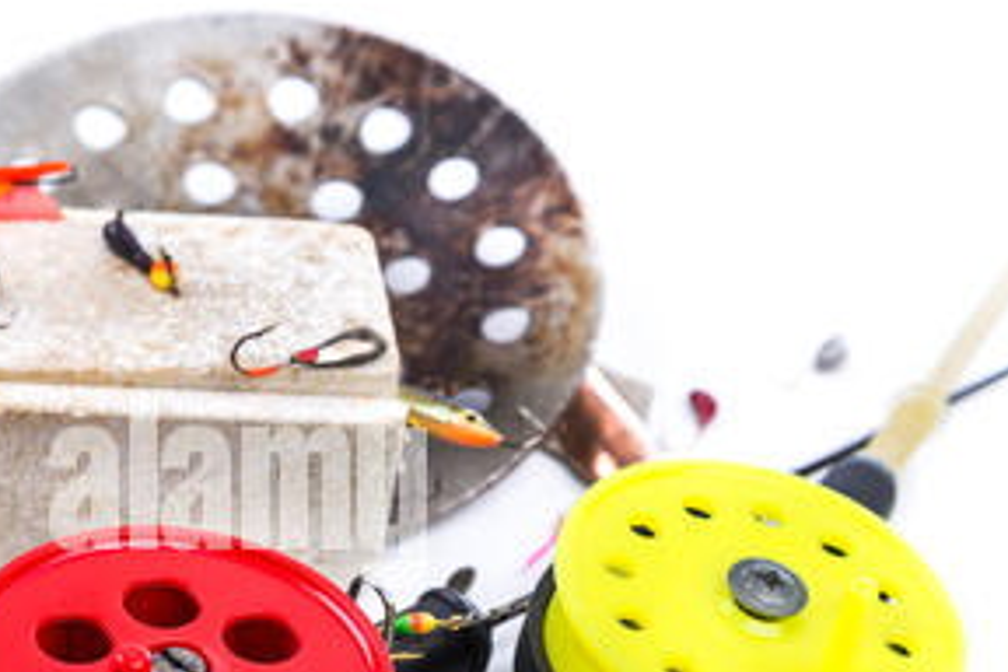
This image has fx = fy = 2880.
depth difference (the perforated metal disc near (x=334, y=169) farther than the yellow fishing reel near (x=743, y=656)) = 0.09 meters.
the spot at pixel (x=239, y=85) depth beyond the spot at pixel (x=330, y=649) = 0.10 meters.
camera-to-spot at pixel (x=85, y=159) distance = 0.54 meters.
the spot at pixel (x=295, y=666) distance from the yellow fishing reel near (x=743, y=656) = 0.07 meters.
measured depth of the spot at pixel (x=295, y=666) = 0.44 meters.
